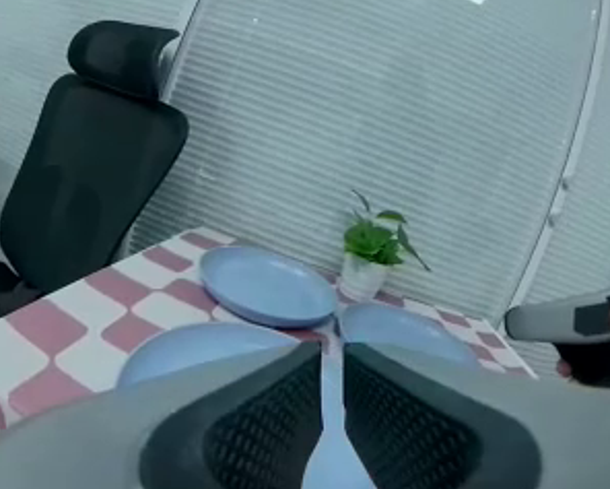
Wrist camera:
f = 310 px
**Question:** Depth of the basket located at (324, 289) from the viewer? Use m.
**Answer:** I don't see any basket in this image.

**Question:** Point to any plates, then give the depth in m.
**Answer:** (268, 283), 0.59 m

